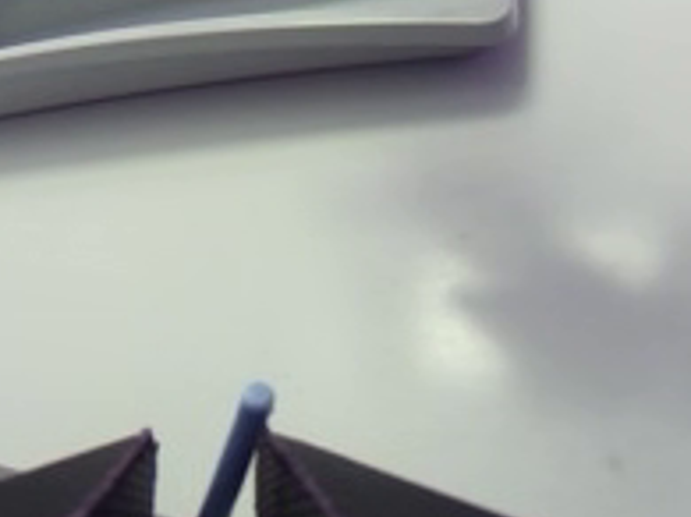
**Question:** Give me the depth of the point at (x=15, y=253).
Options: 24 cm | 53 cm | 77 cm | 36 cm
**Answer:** 36 cm

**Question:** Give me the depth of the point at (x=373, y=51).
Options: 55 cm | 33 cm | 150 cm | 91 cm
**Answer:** 33 cm

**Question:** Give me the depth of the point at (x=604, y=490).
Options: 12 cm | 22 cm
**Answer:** 22 cm

